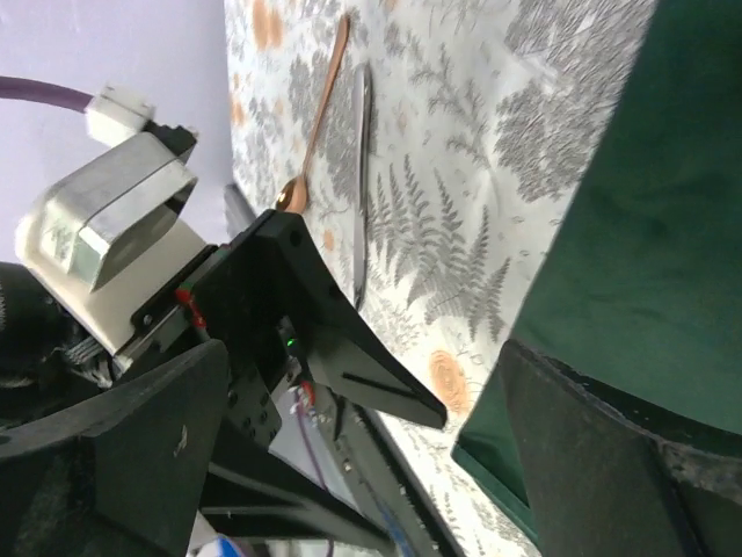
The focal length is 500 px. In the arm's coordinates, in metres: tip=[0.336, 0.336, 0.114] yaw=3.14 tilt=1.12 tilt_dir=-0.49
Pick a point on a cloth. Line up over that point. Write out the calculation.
Cloth: at (500, 72)
Spot straight below the gripper: (599, 274)
Offset right in the image ≈ -0.065 m
Offset up in the image ≈ 0.071 m
Image right, in the arm's axes = (cos(yaw), sin(yaw)) = (cos(3.14), sin(3.14)) = (-1.000, 0.002)
Image up, in the arm's axes = (-sin(yaw), cos(yaw)) = (-0.002, -1.000)
Move = offset right × image right + offset up × image up = -0.065 × (-1.000, 0.002) + 0.071 × (-0.002, -1.000) = (0.065, -0.071) m
New position = tip + move = (0.336, 0.336) + (0.065, -0.071) = (0.401, 0.265) m
Distance to move = √(0.065² + (-0.071)²) = 0.096 m
Already lined up (within 0.02 m)? 0.096 ≥ 0.02, so no
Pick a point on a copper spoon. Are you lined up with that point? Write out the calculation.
Copper spoon: at (295, 194)
Spot straight below the gripper: (599, 274)
Offset right in the image ≈ -0.311 m
Offset up in the image ≈ -0.038 m, after correcting for the viewing angle (in raw pixels, the point is above the landing spot)
Image right, in the arm's axes = (cos(yaw), sin(yaw)) = (cos(3.14), sin(3.14)) = (-1.000, 0.002)
Image up, in the arm's axes = (-sin(yaw), cos(yaw)) = (-0.002, -1.000)
Move = offset right × image right + offset up × image up = -0.311 × (-1.000, 0.002) + (-0.038) × (-0.002, -1.000) = (0.311, 0.037) m
New position = tip + move = (0.336, 0.336) + (0.311, 0.037) = (0.647, 0.373) m
Distance to move = √(0.311² + 0.037²) = 0.313 m
Lined up (within 0.02 m)? 0.313 ≥ 0.02, so no
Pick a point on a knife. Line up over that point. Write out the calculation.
Knife: at (363, 76)
Spot straight below the gripper: (599, 274)
Offset right in the image ≈ -0.183 m
Offset up in the image ≈ 0.065 m
Image right, in the arm's axes = (cos(yaw), sin(yaw)) = (cos(3.14), sin(3.14)) = (-1.000, 0.002)
Image up, in the arm's axes = (-sin(yaw), cos(yaw)) = (-0.002, -1.000)
Move = offset right × image right + offset up × image up = -0.183 × (-1.000, 0.002) + 0.065 × (-0.002, -1.000) = (0.183, -0.065) m
New position = tip + move = (0.336, 0.336) + (0.183, -0.065) = (0.519, 0.271) m
Distance to move = √(0.183² + (-0.065)²) = 0.194 m
Already lined up (within 0.02 m)? 0.194 ≥ 0.02, so no
